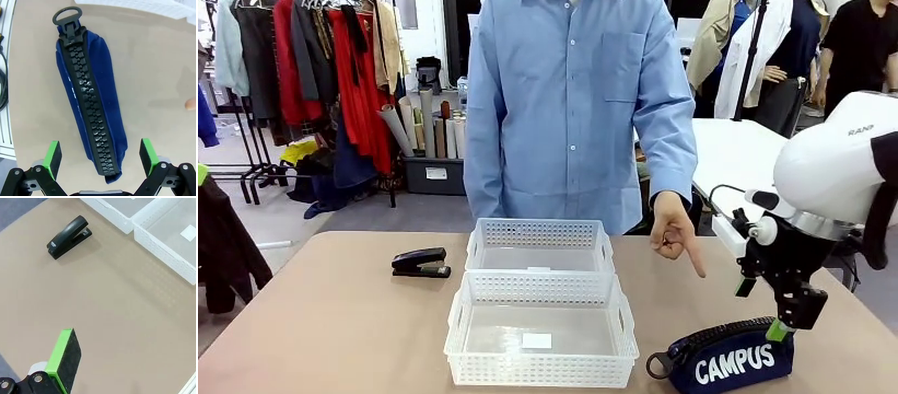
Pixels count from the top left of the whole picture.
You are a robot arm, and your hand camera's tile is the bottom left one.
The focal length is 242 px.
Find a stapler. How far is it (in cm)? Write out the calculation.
Pixel: (69, 236)
Edge pixels: (48, 251), (87, 223)
Span in pixels = √((87 − 48)² + (251 − 223)²) = 48 px
Real span ≈ 11.6 cm
Distance = focal length × real span ÷ span in pixels = 242 × 11.6 ÷ 48 = 58.5 cm
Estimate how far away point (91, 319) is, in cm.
50.8
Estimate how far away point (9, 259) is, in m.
0.570
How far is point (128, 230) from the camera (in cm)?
61.3
